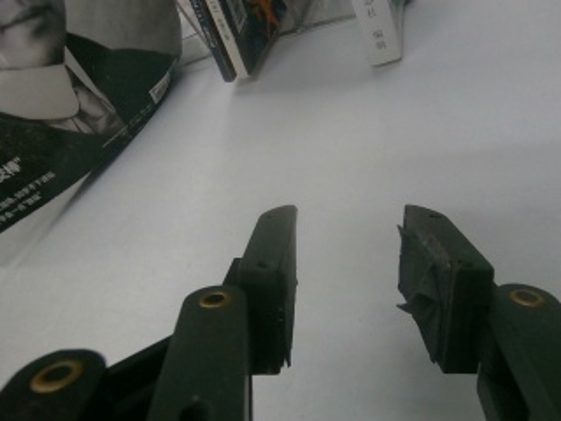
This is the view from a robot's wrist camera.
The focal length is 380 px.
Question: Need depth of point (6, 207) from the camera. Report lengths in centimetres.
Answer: About 26.9 centimetres from the camera.

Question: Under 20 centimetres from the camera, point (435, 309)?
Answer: yes

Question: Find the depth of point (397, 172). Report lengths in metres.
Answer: 0.166 metres, roughly.

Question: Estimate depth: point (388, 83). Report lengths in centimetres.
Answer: It's 19.8 centimetres away.

